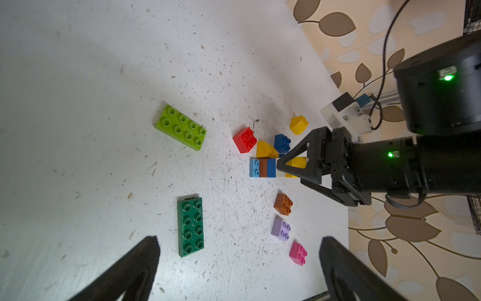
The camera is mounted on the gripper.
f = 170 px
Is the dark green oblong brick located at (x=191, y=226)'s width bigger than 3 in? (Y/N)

N

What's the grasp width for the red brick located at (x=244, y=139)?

1.4 in

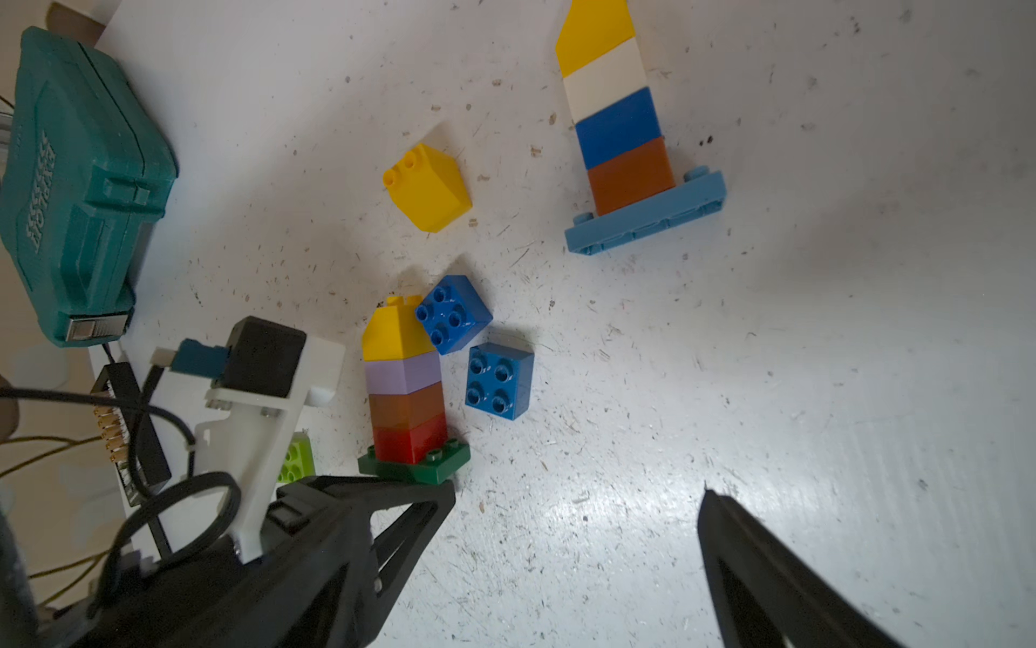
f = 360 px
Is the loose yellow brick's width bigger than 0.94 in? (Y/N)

Y

